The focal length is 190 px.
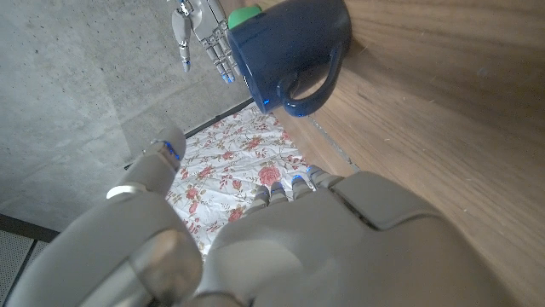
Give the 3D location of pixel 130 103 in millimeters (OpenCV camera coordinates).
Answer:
(-687, -249, 952)

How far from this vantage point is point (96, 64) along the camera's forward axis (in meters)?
0.817

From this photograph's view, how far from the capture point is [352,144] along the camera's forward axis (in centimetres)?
29.0

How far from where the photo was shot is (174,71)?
93.3 centimetres

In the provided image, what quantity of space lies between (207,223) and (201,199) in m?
0.103

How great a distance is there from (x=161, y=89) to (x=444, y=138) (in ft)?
3.618

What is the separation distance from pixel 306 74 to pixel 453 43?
4.00 inches

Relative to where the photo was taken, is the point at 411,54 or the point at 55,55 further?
the point at 55,55

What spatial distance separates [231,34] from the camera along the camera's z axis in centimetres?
17.1

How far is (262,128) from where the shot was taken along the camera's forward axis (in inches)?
34.99

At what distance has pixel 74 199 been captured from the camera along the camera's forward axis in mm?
1153

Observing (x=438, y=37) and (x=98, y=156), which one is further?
(x=98, y=156)

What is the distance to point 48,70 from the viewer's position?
77.7 cm

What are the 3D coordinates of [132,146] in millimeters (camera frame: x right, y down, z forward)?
(-772, -61, 1083)

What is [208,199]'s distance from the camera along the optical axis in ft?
2.439

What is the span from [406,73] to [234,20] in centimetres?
35.5

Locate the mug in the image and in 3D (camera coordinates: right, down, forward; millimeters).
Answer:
(292, 49), at (21, -88, 169)

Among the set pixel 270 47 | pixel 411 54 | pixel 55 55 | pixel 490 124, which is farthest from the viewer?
pixel 55 55
